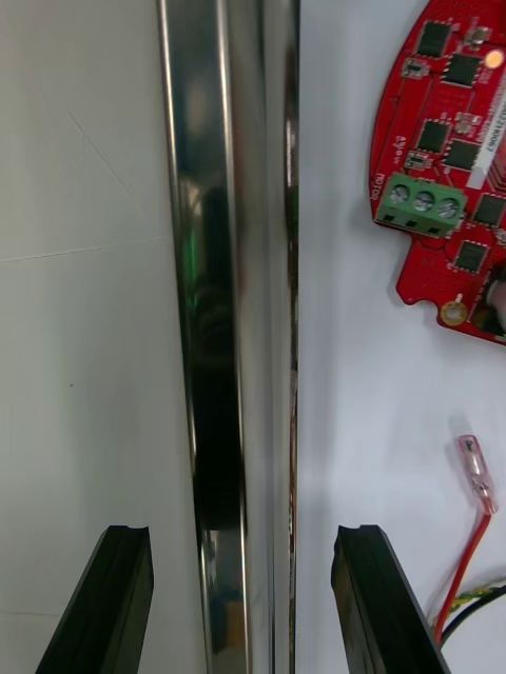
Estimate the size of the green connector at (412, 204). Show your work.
Real size: about 1.7 cm
Endpoints: (383, 196), (460, 217)
Apparent size = sqrt((460 - 383)^2 + (217 - 196)^2) = 80 px
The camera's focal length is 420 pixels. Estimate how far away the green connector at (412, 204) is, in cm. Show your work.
Depth = focal length * real size / apparent size = 420 * 1.7 / 80 = 8.9 cm
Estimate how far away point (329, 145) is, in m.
0.096
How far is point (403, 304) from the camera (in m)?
0.104
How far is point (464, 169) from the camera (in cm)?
9.1
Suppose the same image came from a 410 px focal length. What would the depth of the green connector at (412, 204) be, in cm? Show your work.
Depth = focal length * real size / apparent size = 410 * 1.7 / 80 = 8.7 cm
